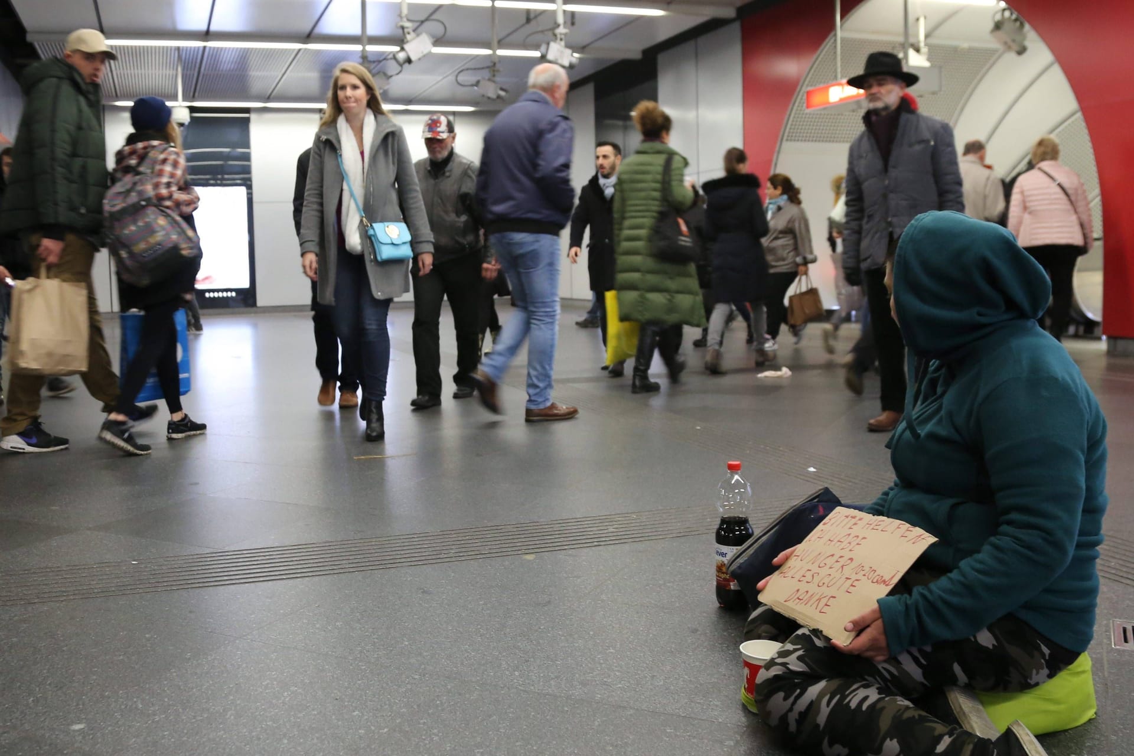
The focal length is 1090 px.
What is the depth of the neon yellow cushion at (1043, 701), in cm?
215.8
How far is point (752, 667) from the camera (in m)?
2.330
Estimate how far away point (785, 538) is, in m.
2.689
